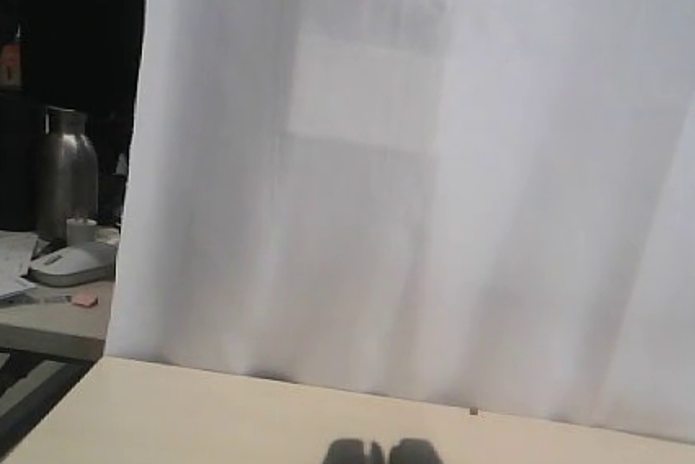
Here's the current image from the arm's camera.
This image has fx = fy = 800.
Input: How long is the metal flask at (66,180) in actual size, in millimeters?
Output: I'd put the metal flask at (66,180) at 132 mm.
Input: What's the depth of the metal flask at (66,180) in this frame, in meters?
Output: Estimated at 0.965 m.
